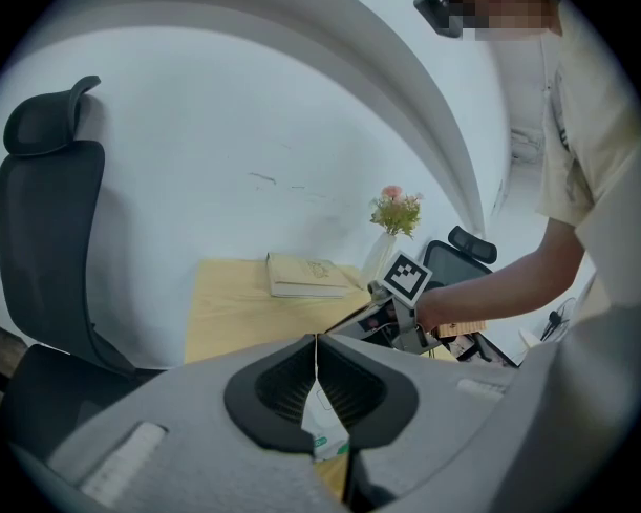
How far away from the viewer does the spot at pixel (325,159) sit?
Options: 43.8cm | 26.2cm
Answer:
43.8cm
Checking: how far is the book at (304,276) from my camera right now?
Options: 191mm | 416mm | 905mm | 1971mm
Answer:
416mm
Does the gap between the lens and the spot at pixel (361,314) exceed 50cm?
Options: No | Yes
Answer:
No
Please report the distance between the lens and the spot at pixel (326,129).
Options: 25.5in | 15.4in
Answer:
15.4in
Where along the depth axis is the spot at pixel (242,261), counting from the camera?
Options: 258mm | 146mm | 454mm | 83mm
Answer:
454mm
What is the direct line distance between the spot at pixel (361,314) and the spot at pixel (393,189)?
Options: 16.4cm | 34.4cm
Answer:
34.4cm
